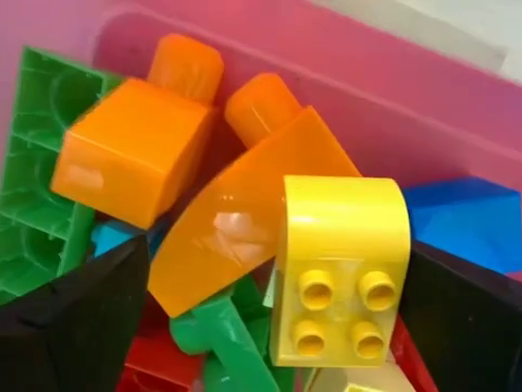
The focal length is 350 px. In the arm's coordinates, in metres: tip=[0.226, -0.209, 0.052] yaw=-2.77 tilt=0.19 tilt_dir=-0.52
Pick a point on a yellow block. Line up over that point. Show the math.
Yellow block: pixel (340, 267)
Going straight down, the gripper lands at: (273, 255)
Offset right in the image ≈ 0.018 m
Offset up in the image ≈ 0.004 m
Image right, in the arm's axes = (cos(yaw), sin(yaw)) = (cos(-2.77), sin(-2.77)) = (-0.932, -0.363)
Image up, in the arm's axes = (-sin(yaw), cos(yaw)) = (0.363, -0.932)
Move = offset right × image right + offset up × image up = 0.018 × (-0.932, -0.363) + 0.004 × (0.363, -0.932) = (-0.015, -0.010) m
Goal = tip + move = (0.226, -0.209) + (-0.015, -0.010) = (0.211, -0.219) m
Length of the move = √((-0.015)² + (-0.010)²) = 0.018 m
Lined up already (within 0.02 m)? 0.018 < 0.02, so yes
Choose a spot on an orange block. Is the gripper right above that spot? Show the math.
Orange block: pixel (139, 142)
Going straight down, the gripper lands at: (273, 255)
Offset right in the image ≈ -0.040 m
Offset up in the image ≈ 0.035 m
Image right, in the arm's axes = (cos(yaw), sin(yaw)) = (cos(-2.77), sin(-2.77)) = (-0.932, -0.363)
Image up, in the arm's axes = (-sin(yaw), cos(yaw)) = (0.363, -0.932)
Move = offset right × image right + offset up × image up = -0.040 × (-0.932, -0.363) + 0.035 × (0.363, -0.932) = (0.050, -0.018) m
Goal = tip + move = (0.226, -0.209) + (0.050, -0.018) = (0.276, -0.227) m
Length of the move = √(0.050² + (-0.018)²) = 0.053 m
Lined up (within 0.02 m)? 0.053 ≥ 0.02, so no
